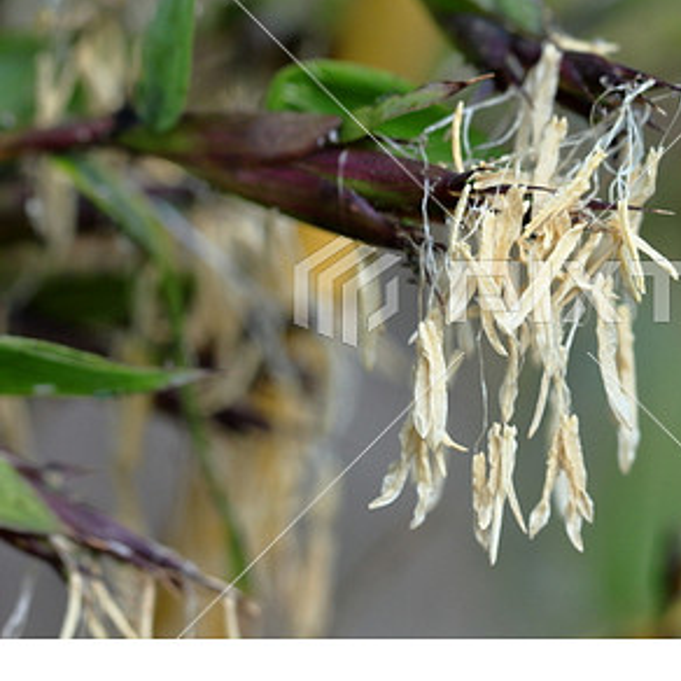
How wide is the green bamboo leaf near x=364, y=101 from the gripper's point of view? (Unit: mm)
5 millimetres
